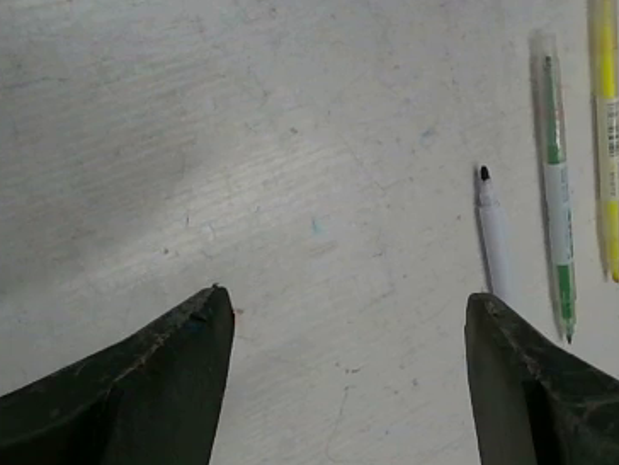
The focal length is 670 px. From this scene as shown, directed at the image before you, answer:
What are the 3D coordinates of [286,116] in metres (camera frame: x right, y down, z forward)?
(-0.007, -0.038, 0.223)

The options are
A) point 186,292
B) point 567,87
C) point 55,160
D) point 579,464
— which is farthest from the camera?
point 567,87

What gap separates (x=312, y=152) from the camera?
0.231 metres

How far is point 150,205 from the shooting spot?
0.690ft

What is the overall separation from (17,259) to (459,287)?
16.7 cm

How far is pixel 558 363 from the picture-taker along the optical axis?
0.097m

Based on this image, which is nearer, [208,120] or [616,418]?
[616,418]

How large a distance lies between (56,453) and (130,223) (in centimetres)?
14.2

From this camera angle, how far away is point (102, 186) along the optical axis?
20.3 centimetres

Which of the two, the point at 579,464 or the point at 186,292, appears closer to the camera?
the point at 579,464

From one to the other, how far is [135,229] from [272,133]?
0.053 m

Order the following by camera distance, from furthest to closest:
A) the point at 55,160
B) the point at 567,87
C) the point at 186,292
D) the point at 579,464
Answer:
the point at 567,87, the point at 186,292, the point at 55,160, the point at 579,464

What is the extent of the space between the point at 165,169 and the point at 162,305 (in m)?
0.044

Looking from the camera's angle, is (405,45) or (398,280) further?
(398,280)

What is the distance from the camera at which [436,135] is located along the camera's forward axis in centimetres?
25.2

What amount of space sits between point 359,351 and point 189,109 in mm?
114

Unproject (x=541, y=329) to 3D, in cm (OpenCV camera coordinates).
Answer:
(11.0, 4.6, 30.8)

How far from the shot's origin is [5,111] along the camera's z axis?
18.7 centimetres

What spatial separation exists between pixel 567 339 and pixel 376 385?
0.107 meters

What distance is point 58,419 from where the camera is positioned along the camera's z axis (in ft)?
0.262

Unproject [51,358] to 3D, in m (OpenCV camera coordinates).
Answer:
(-0.077, 0.038, 0.209)

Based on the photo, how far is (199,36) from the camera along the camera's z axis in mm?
204

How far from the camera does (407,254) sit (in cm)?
26.0
